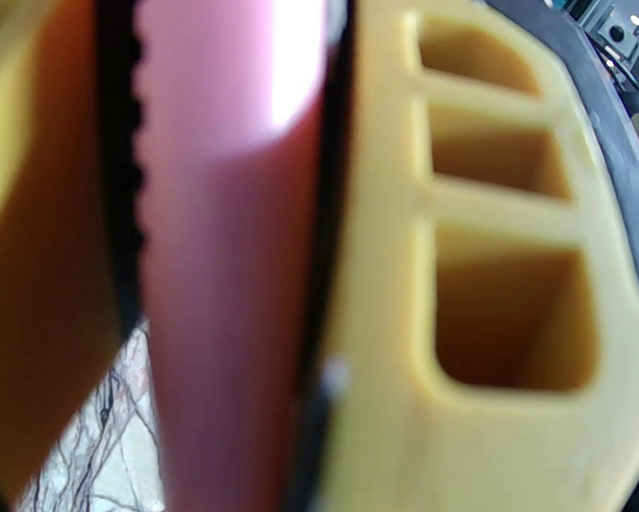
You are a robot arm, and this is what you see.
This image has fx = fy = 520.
What's the z-distance of the spot at pixel (262, 145) from the camera? Round it. Say it as you would aloud.
Answer:
Three centimetres.
Is the spot at pixel (253, 96) farther from the camera than the spot at pixel (607, 36)? True or false?
Answer:
False.
Let me check the distance from the spot at pixel (262, 145) to the spot at pixel (132, 415). Round it. Say it as you would aloud.
Answer:
Forty-eight centimetres.
Range to the spot at pixel (89, 439)? Round it. Say it as you would aloud.
Answer:
Forty-one centimetres.
How much distance lies between the spot at pixel (234, 146) and the spot at pixel (113, 431), point to point? Round it. Say it as you would aloud.
Answer:
Forty-seven centimetres.
Could you figure out which of the spot at pixel (234, 146) and the spot at pixel (132, 415) is farther away?
Answer:
The spot at pixel (132, 415).
